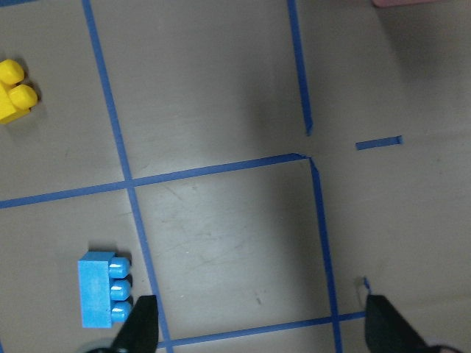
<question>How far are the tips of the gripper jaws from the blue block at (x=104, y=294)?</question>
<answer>13.6in away.</answer>
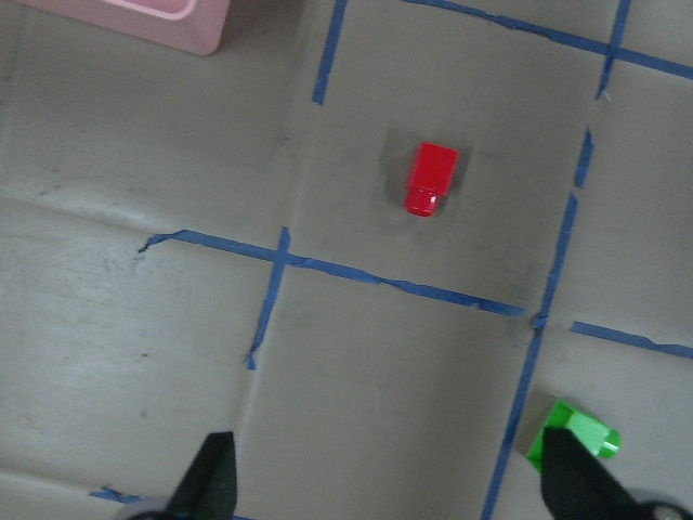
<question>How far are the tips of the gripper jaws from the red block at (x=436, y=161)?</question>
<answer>11.2in away.</answer>
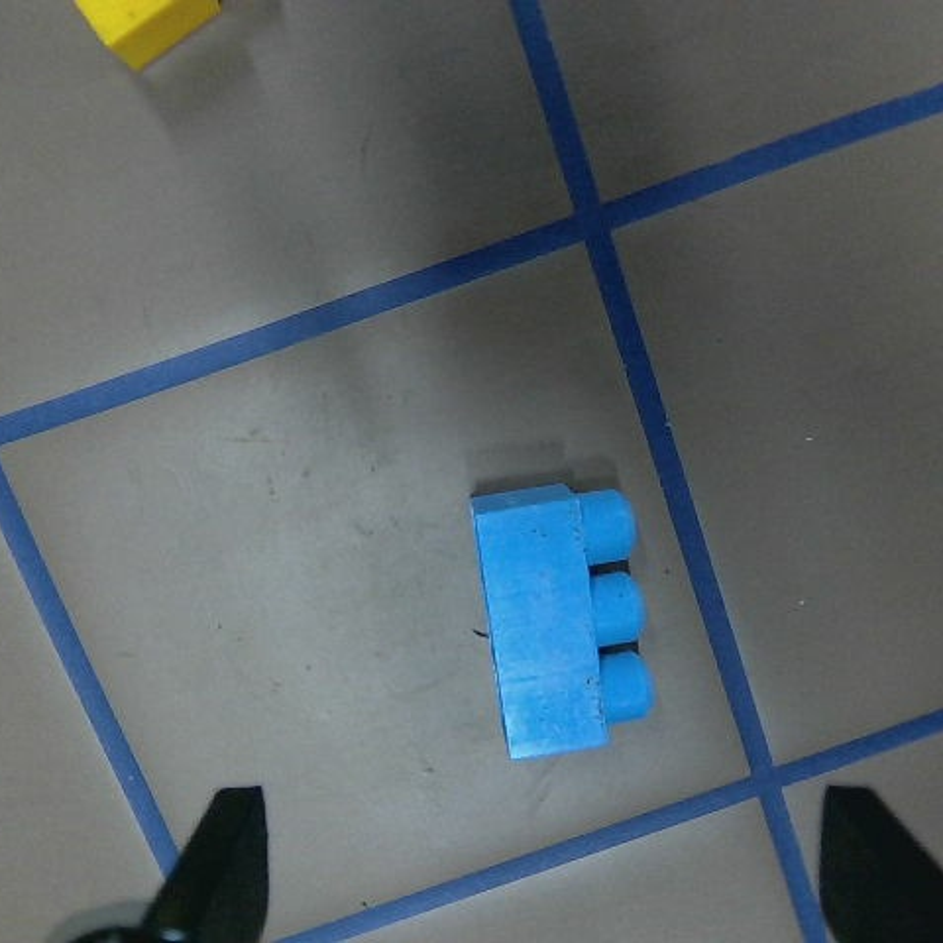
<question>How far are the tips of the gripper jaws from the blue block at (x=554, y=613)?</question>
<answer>6.4in away.</answer>
